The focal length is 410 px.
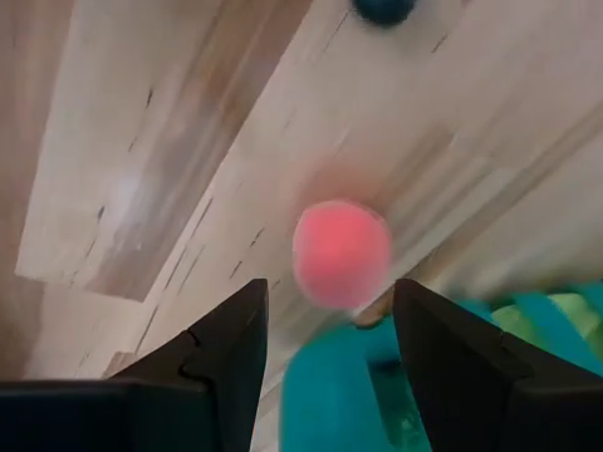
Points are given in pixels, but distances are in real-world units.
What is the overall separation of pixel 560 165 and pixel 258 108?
101 millimetres

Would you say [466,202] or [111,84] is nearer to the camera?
[111,84]

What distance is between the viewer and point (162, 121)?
105 mm

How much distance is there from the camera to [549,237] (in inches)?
6.31

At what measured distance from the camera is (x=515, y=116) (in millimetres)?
117

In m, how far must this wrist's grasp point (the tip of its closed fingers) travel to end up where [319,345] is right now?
0.083

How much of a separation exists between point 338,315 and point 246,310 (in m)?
0.105

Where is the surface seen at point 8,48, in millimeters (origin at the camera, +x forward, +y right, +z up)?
(88, -64, 39)

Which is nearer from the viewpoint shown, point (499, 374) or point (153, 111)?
point (499, 374)

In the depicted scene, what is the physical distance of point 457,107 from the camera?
0.370ft

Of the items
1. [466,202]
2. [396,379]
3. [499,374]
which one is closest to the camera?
[499,374]

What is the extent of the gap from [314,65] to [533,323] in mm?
131

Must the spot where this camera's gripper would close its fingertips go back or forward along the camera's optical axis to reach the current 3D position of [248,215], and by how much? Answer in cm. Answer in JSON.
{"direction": "forward", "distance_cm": 2.3}

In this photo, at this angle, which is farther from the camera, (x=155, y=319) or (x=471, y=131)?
(x=155, y=319)

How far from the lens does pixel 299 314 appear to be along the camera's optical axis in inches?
7.02

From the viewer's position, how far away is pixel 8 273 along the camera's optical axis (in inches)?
5.43

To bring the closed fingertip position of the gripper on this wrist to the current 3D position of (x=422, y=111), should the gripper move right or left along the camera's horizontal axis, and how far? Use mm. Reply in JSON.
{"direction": "right", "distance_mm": 23}

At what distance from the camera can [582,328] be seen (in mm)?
155

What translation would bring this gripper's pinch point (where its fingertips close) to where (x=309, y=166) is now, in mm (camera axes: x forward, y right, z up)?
(12, -8, 38)

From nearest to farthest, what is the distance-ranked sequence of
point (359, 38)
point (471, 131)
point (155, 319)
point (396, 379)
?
point (359, 38)
point (471, 131)
point (155, 319)
point (396, 379)

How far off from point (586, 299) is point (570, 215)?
39 mm

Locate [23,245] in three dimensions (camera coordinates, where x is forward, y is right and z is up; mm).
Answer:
(130, -90, -6)

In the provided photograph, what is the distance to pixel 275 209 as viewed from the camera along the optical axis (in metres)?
0.132

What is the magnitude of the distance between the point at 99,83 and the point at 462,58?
0.090 meters

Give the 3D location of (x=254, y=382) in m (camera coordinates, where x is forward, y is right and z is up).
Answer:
(0.086, -0.010, -0.033)

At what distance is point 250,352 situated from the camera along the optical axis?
82 mm

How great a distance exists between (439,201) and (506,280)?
0.068m
